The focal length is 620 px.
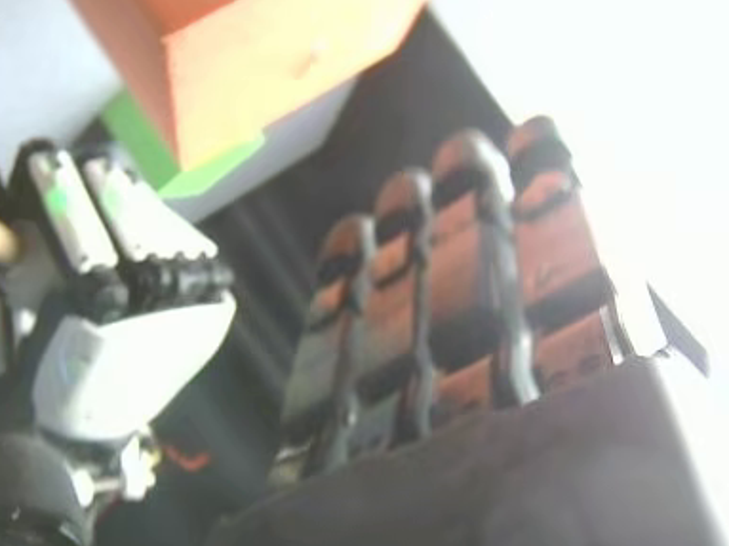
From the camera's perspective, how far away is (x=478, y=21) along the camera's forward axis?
0.597 meters

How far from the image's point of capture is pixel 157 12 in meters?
0.149

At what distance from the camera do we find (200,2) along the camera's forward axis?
0.496 ft

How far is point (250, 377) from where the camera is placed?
88.1 centimetres

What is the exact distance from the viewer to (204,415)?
86.0 cm

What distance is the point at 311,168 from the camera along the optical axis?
935 mm

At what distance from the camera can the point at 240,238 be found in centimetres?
89.8

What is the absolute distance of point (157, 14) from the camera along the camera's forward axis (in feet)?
0.489

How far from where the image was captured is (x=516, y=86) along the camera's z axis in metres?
0.612
